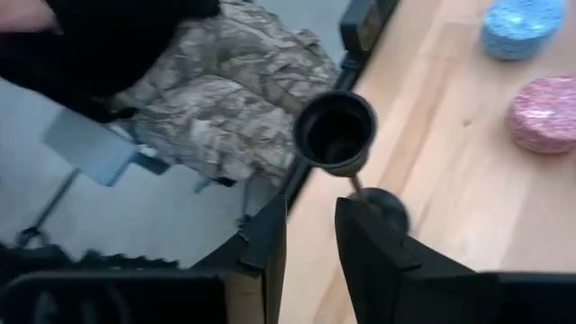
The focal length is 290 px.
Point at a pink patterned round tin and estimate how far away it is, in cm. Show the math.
Position in the image: (541, 118)
Edge pixels: (541, 78), (541, 152)
Apparent size = 152 − 78 = 74 px
Physical size ≈ 6.3 cm
Distance = focal length × physical size / apparent size = 290 × 6.3 / 74 = 24.7 cm
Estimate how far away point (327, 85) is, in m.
0.578
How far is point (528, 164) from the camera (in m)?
0.260
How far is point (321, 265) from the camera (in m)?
0.287
